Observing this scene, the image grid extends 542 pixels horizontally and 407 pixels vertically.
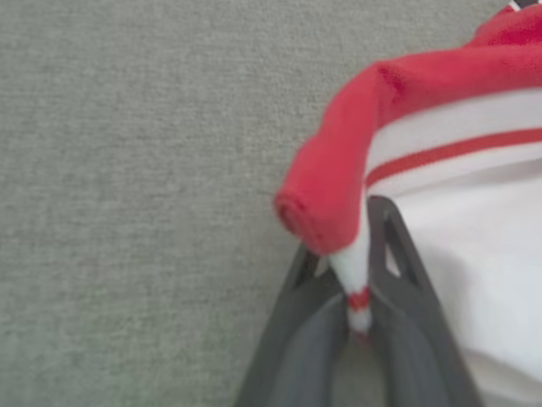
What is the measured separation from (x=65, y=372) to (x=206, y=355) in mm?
25

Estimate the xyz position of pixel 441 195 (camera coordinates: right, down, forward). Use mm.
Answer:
(40, -2, 113)

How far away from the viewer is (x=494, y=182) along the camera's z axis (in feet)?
0.370

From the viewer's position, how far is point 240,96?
0.492 feet

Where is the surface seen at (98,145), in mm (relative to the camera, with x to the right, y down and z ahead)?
(-43, -15, 135)

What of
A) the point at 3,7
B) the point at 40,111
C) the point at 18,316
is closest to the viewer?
the point at 18,316

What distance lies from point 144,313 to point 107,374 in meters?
0.013

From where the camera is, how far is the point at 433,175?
0.113m

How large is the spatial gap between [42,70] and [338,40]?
9.1cm

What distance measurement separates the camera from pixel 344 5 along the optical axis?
19.0 cm

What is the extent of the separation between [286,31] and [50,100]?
77mm

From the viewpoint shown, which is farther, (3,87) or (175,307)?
(3,87)

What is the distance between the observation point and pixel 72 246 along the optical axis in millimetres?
118

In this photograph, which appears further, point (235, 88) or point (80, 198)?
point (235, 88)

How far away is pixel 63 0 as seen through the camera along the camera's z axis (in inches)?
6.92

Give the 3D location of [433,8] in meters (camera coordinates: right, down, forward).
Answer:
(0.066, -0.080, 0.193)

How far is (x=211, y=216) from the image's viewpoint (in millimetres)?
124

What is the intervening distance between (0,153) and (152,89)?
41 millimetres

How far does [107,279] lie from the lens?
0.373 feet

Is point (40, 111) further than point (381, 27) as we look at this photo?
No

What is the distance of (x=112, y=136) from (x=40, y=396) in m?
0.064

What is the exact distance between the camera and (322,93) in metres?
0.154

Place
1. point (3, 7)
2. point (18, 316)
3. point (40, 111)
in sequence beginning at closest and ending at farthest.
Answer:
point (18, 316) → point (40, 111) → point (3, 7)
